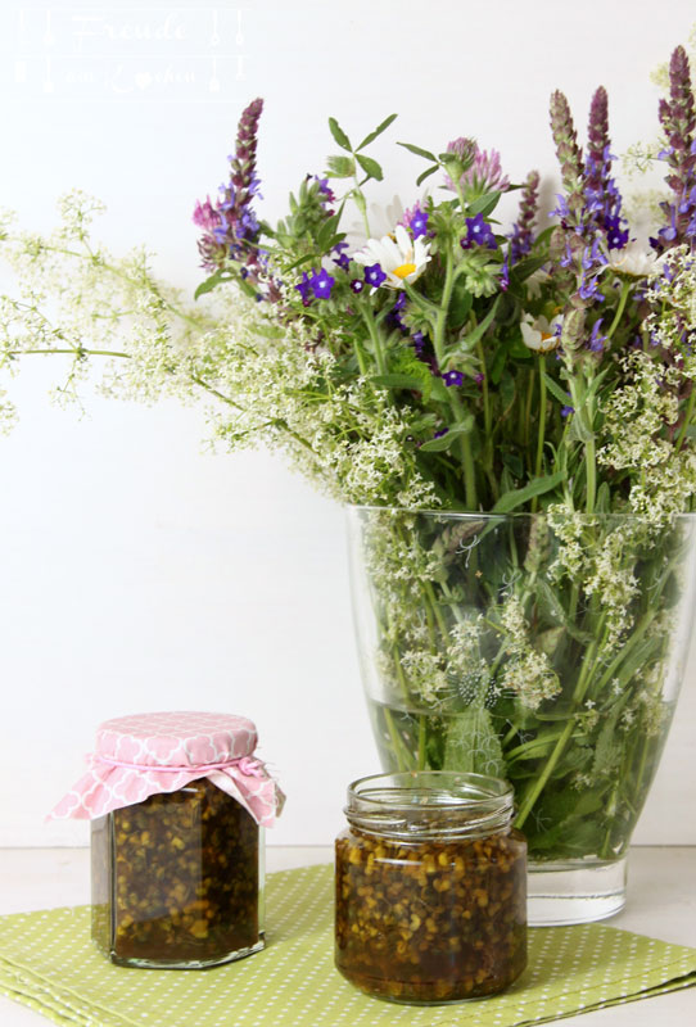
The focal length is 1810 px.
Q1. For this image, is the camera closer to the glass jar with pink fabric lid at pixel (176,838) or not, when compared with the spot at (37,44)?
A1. Yes

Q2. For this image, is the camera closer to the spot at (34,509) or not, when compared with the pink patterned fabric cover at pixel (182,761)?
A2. No

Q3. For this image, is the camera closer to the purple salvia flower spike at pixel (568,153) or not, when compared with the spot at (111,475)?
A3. Yes

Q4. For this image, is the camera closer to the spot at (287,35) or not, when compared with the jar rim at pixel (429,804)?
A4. No

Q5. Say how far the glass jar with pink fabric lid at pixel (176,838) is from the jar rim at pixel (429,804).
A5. 10.3 cm

